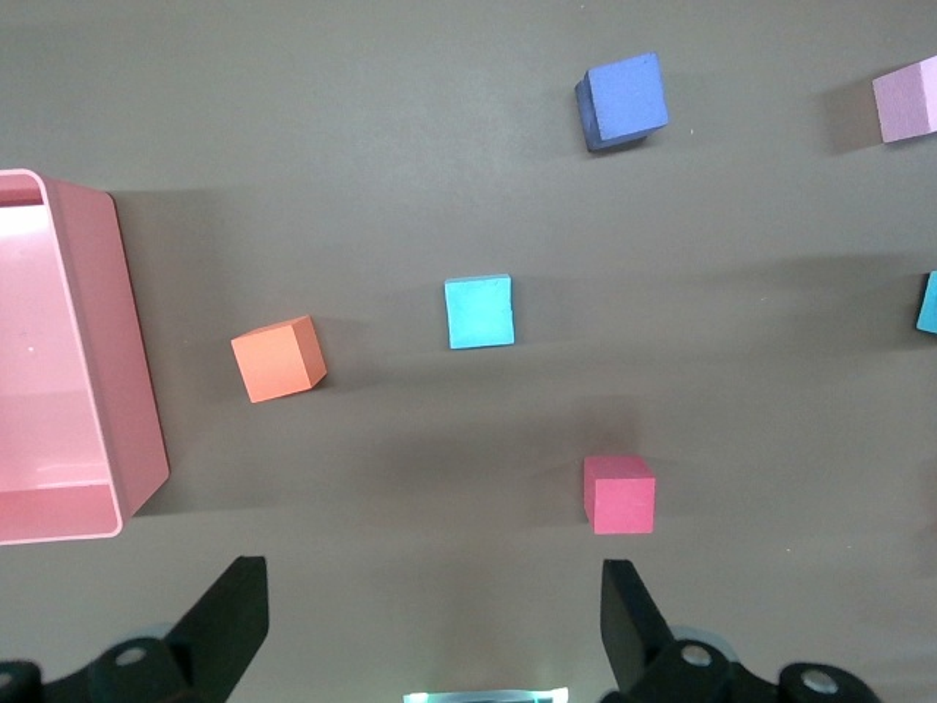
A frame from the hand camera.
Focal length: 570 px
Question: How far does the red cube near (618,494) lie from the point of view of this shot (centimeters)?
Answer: 54.9

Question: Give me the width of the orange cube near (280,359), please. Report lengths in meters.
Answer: 0.079

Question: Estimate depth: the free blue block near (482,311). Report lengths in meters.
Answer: 0.510

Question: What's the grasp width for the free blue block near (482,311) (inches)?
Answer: 2.3

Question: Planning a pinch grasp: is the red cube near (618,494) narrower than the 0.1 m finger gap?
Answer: Yes

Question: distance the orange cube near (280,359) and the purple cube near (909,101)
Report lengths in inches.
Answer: 23.9

